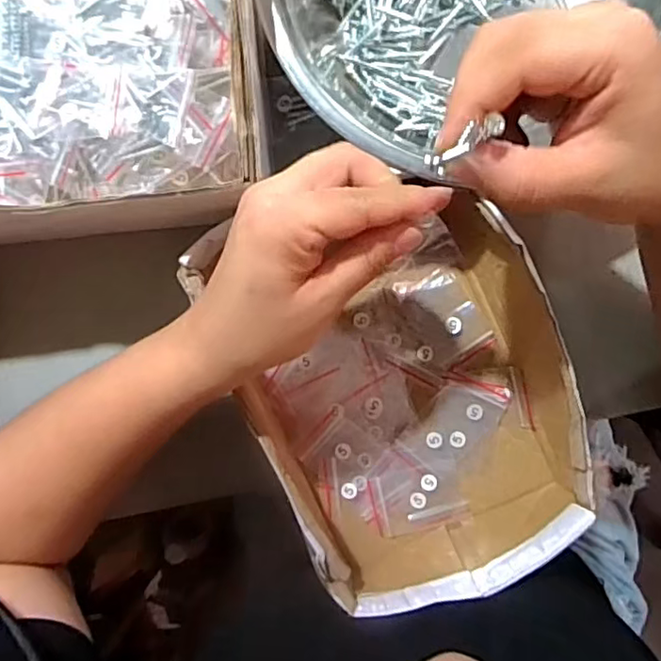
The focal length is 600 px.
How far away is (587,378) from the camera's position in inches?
15.62

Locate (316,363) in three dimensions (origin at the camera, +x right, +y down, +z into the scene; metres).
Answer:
(-0.009, 0.021, 0.380)

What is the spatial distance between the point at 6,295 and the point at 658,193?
375mm

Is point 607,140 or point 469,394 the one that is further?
point 469,394

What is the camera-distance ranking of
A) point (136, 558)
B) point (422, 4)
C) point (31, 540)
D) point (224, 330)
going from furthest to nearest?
1. point (136, 558)
2. point (422, 4)
3. point (31, 540)
4. point (224, 330)

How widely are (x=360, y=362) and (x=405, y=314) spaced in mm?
42

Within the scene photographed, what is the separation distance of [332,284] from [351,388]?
0.13 m

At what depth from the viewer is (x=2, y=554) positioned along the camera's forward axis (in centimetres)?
30.6

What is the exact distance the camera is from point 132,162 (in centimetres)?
33.4

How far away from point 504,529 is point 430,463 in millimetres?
58

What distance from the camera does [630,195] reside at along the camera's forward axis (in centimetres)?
22.6

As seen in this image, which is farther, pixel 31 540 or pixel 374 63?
pixel 374 63

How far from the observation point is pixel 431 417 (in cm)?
38.3

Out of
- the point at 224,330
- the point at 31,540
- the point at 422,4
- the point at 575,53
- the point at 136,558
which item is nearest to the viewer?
the point at 575,53

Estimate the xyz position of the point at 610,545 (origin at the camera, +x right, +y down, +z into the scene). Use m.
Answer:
(0.265, 0.204, 0.568)

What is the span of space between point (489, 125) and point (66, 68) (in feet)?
0.79

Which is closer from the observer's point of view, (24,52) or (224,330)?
(224,330)

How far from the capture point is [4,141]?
13.30 inches

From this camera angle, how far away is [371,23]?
0.37 meters

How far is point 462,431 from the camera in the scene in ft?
1.26

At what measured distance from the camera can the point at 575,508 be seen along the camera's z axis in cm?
33.0

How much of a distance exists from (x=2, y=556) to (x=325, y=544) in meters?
0.17

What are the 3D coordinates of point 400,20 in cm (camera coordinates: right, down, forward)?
(4.3, -19.2, 37.1)
